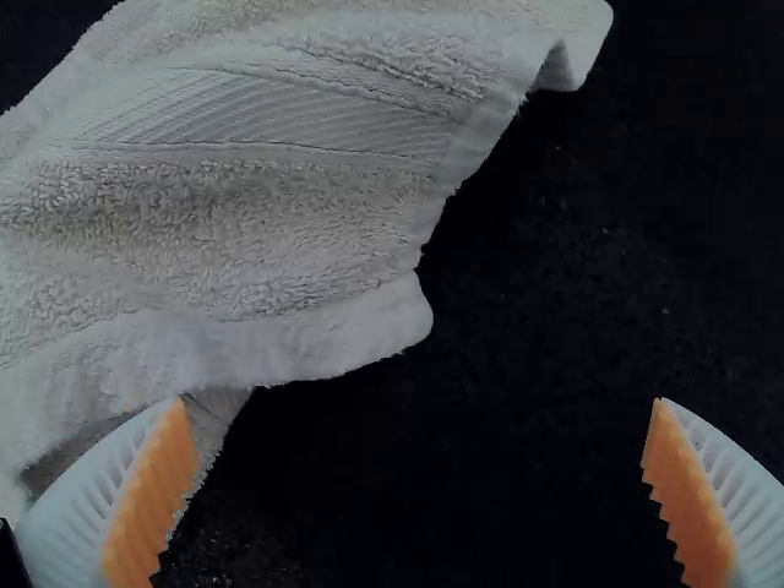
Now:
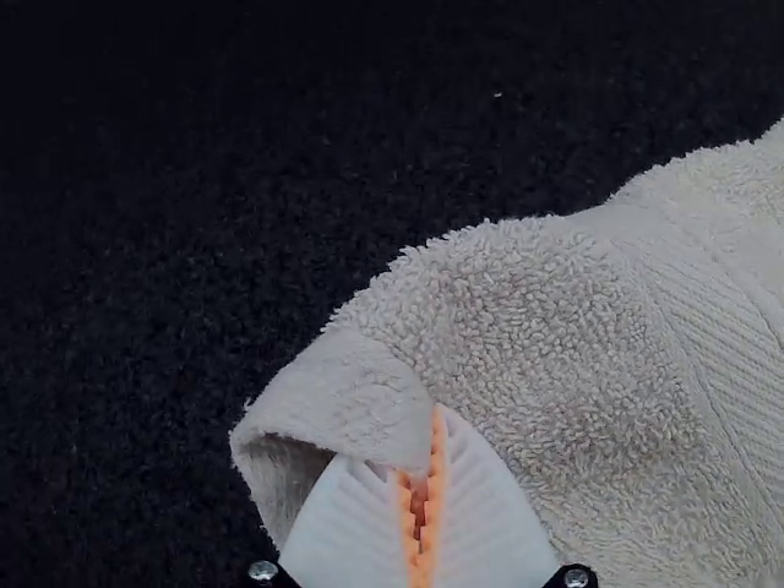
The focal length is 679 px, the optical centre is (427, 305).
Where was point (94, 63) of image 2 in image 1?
out of view
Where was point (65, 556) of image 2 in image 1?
out of view
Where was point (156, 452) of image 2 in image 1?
out of view
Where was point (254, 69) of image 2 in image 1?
out of view
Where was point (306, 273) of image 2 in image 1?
out of view
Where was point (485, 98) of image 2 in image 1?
out of view
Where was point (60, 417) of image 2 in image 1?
out of view
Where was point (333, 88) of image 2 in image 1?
out of view
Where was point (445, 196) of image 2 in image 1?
out of view
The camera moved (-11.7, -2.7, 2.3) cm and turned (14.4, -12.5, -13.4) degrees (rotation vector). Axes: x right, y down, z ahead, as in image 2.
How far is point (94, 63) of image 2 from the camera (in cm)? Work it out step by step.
Same point in image 1: out of view, so can't triangulate
Depth ≈ 22.3 cm
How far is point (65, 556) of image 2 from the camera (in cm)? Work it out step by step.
Same point in image 1: out of view, so can't triangulate
Depth ≈ 15.8 cm
